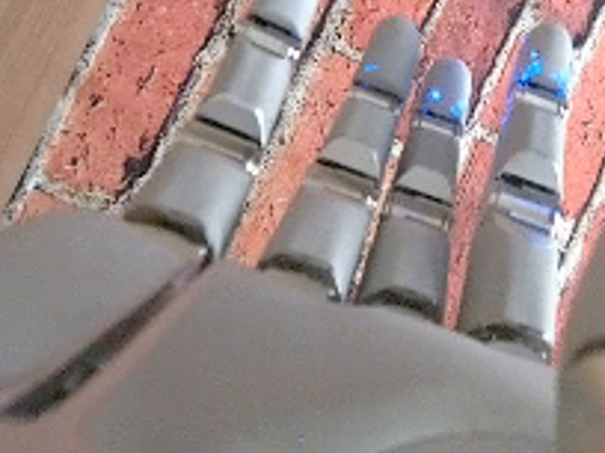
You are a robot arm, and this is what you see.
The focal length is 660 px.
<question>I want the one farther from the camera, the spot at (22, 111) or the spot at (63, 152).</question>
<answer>the spot at (63, 152)</answer>
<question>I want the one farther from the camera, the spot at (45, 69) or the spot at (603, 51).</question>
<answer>the spot at (603, 51)</answer>
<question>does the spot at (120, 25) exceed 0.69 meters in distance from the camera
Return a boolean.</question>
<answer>false</answer>
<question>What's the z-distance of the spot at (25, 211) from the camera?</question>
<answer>0.521 meters</answer>
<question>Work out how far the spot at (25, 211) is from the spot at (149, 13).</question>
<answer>0.154 meters</answer>
